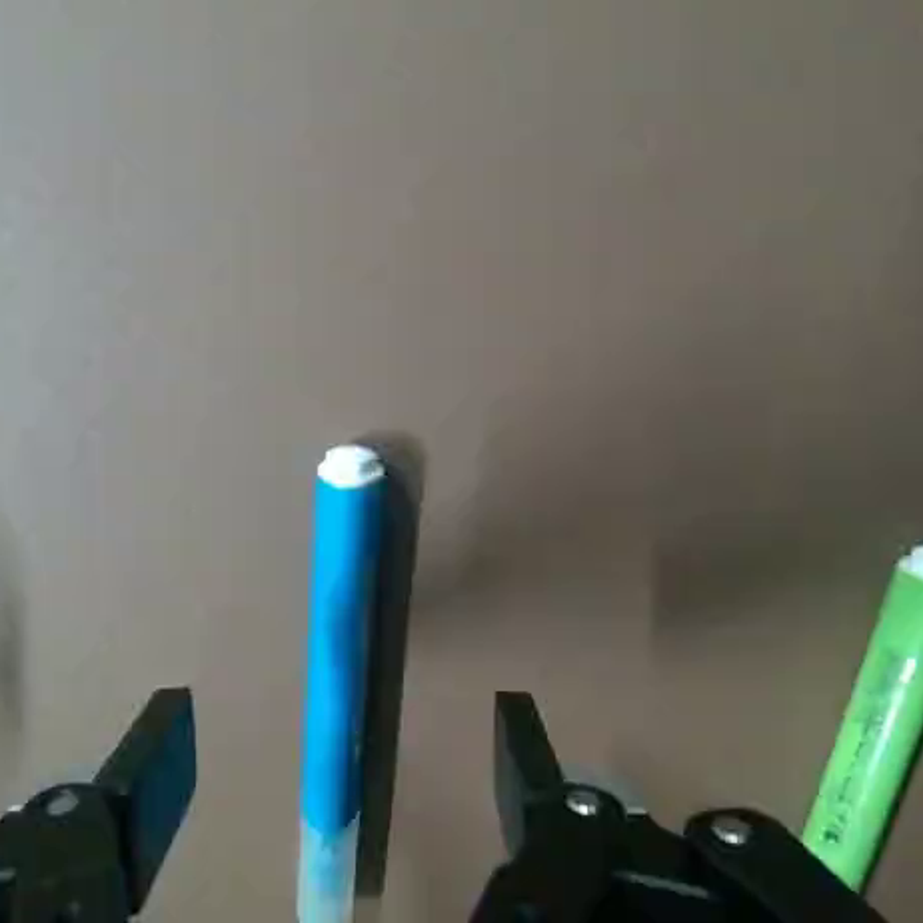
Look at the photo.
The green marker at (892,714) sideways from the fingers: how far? 127 mm to the right
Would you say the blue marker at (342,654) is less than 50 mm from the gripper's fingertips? Yes
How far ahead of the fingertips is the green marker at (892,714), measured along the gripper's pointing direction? 26 mm
